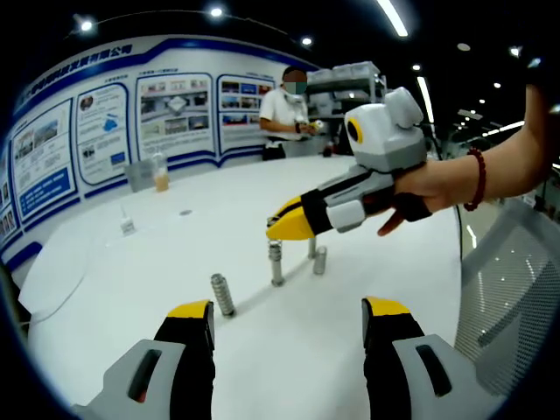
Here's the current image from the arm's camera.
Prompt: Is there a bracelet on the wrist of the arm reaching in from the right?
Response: Yes, a dark red one.

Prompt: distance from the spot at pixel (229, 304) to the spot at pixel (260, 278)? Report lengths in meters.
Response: 0.071

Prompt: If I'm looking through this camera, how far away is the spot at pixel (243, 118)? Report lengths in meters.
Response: 2.247

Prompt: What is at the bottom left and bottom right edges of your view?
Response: Those are the two yellow-tipped fingers of your gripper.

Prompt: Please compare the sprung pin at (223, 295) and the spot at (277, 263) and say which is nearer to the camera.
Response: sprung pin

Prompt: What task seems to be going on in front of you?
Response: Handling small metal spring parts

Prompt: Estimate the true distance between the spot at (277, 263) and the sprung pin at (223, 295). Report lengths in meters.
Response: 0.075

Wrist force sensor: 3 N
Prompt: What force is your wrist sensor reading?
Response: My wrist force sensor reads 3 N.

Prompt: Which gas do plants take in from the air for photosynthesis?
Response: Carbon dioxide

